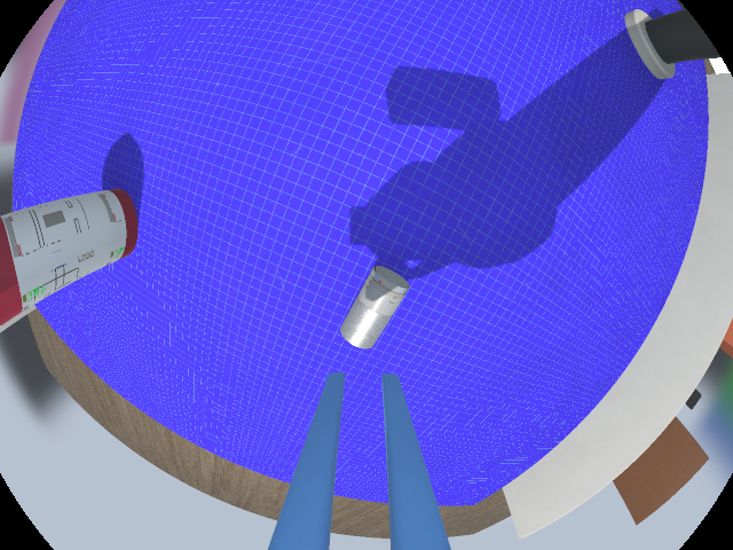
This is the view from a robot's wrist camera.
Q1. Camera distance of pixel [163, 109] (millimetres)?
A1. approximately 129 mm

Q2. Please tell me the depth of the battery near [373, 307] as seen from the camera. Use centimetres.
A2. approximately 15 cm

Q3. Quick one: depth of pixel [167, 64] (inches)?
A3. approximately 5 in

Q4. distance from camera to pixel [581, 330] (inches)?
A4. approximately 8 in

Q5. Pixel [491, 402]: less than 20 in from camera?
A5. yes

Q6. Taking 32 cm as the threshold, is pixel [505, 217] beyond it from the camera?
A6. no

